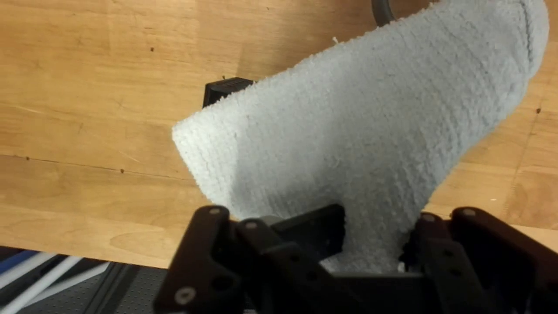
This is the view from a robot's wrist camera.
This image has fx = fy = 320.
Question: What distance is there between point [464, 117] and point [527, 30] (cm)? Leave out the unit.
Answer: 4.2

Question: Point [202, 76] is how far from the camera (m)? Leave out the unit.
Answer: 0.397

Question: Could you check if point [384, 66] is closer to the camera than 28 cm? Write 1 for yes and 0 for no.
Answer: 1

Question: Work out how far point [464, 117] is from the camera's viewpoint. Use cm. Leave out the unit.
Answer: 12.7

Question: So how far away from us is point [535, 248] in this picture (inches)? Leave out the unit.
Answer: 4.1

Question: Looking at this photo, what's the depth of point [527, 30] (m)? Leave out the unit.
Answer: 0.126

